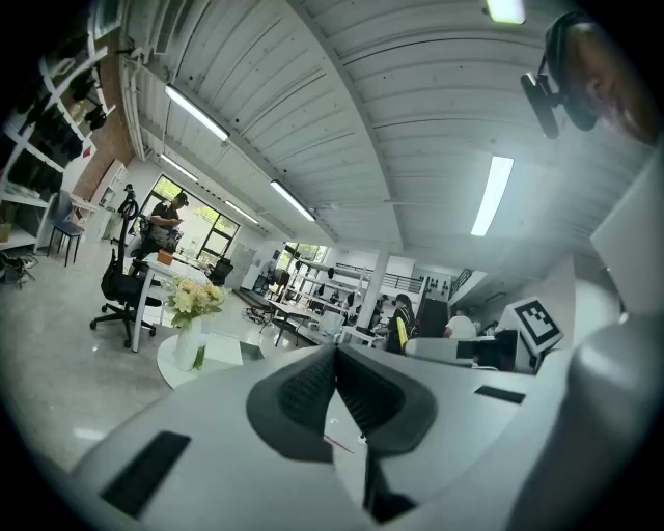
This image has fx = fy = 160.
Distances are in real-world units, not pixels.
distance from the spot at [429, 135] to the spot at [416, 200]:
3.5 feet.
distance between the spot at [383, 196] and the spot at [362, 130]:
3.4 feet.
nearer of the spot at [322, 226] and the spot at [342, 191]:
The spot at [342, 191].
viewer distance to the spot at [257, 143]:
6.6 feet.
